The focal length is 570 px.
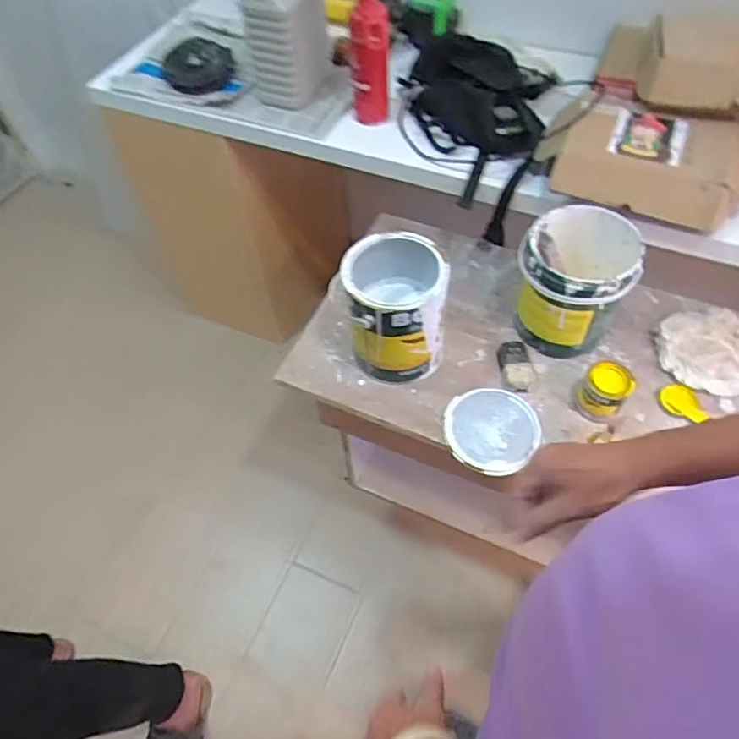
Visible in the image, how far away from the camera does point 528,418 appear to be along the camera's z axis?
0.977 m

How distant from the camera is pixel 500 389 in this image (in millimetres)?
1009

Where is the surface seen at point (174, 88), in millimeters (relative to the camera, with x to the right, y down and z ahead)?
(-427, -615, 1243)

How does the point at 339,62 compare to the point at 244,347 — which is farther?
the point at 244,347

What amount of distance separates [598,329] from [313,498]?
92.7 cm

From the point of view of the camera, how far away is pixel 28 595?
4.681ft

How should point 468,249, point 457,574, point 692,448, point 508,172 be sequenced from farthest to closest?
point 457,574 > point 468,249 > point 508,172 > point 692,448

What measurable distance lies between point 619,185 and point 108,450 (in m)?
1.455

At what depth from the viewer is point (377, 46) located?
103.7 centimetres

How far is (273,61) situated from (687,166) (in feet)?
2.665

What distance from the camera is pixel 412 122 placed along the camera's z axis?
1154 mm

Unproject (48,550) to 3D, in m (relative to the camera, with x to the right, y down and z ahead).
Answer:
(-0.838, 0.474, 1.483)

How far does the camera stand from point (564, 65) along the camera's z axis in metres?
1.430

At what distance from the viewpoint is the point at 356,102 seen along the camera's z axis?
1.187 meters

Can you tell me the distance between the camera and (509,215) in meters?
1.114

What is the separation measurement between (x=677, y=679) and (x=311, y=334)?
2.940ft

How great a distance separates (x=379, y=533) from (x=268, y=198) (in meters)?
0.967

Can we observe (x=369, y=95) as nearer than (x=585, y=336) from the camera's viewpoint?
No

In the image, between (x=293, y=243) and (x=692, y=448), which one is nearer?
(x=692, y=448)

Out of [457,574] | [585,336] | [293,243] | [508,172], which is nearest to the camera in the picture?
[585,336]

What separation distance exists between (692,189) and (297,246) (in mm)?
1150

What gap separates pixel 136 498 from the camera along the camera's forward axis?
1.579 m

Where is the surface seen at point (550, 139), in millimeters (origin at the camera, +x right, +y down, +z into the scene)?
(338, -428, 1060)
